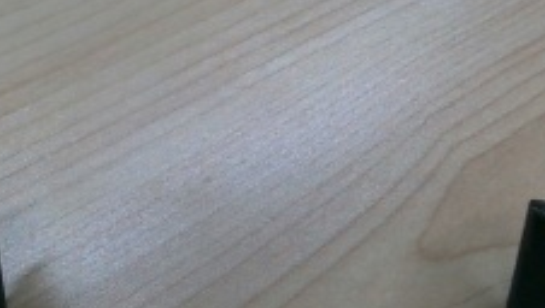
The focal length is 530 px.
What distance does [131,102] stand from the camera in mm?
115

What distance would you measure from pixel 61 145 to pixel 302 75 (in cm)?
5.6

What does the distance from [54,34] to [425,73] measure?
0.088 meters

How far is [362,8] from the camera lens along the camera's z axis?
0.449 ft

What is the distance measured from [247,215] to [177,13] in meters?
0.056

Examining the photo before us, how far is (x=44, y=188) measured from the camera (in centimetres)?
10.2

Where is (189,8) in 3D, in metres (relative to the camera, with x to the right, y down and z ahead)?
(-0.021, -0.036, 0.131)

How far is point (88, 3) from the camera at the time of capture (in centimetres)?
12.8

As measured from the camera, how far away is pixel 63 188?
102 mm

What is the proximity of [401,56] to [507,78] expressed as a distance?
0.080ft

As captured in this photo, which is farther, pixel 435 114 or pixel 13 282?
pixel 435 114

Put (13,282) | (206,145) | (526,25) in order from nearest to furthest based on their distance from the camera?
(13,282), (206,145), (526,25)

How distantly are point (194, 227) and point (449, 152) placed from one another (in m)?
0.057

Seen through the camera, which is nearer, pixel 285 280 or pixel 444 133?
pixel 285 280

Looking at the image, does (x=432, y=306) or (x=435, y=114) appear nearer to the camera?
(x=432, y=306)

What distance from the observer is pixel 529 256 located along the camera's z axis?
8.6cm

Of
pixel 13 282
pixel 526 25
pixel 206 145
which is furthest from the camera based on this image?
pixel 526 25

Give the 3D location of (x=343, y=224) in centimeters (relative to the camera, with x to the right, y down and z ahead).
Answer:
(1.4, 1.4, 10.6)

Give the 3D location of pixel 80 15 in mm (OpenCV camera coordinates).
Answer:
(-47, -34, 126)

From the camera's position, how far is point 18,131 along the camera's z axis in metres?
0.108

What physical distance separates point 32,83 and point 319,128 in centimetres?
6.5

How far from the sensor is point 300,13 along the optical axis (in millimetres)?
134

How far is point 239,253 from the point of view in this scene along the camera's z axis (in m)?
0.100
